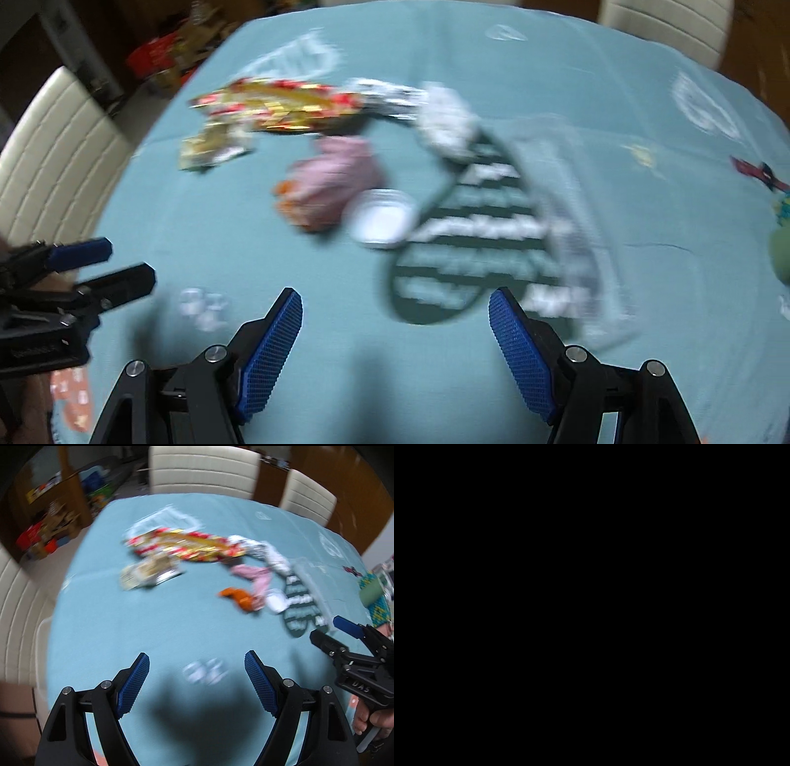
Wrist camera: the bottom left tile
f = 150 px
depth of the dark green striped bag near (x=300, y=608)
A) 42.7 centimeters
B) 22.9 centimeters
B
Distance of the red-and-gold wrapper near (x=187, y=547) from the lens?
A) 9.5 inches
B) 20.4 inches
A
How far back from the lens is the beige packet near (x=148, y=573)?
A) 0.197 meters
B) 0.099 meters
A
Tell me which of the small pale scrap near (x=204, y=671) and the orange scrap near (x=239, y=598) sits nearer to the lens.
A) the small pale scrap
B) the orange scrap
A
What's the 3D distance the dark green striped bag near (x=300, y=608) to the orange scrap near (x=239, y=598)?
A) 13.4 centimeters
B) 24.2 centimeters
A
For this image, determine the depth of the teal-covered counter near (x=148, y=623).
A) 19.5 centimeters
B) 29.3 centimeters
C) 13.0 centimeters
A
